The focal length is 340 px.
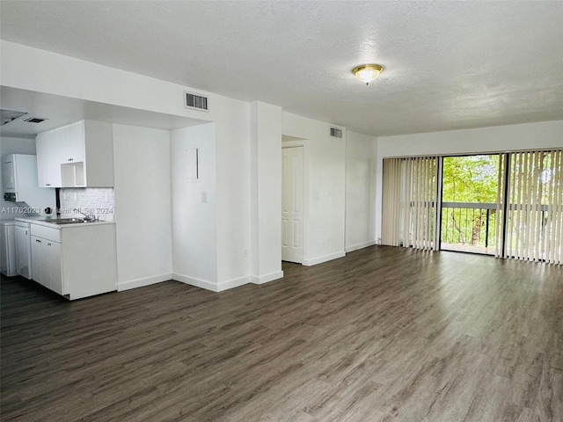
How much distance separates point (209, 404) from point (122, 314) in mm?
2175

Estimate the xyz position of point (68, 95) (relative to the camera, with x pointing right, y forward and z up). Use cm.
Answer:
(-207, 334, 112)

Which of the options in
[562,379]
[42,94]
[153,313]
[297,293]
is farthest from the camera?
[297,293]

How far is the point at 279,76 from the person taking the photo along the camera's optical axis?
3.93 metres

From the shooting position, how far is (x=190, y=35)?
113 inches

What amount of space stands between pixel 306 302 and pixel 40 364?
2783 mm

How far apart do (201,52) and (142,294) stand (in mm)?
3295

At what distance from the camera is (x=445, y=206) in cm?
809

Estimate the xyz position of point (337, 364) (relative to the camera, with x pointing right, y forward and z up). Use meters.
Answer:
(0.47, 2.87, -1.28)

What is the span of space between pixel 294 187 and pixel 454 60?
3.63m

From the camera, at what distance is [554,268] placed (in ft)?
20.4

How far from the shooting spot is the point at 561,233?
257 inches

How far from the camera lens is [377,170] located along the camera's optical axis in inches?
345

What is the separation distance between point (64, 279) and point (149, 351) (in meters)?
2.07

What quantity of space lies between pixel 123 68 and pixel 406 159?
21.9ft

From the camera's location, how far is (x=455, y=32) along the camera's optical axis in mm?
2803

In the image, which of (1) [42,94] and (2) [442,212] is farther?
(2) [442,212]

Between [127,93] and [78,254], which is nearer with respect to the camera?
[127,93]

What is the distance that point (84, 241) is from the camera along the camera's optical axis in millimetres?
4562

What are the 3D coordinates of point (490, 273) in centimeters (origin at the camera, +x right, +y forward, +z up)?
(355, 584, -107)

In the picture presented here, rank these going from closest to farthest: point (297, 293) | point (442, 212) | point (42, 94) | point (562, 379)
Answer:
point (562, 379)
point (42, 94)
point (297, 293)
point (442, 212)

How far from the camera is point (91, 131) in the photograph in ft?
15.0

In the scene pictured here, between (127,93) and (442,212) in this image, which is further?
(442,212)
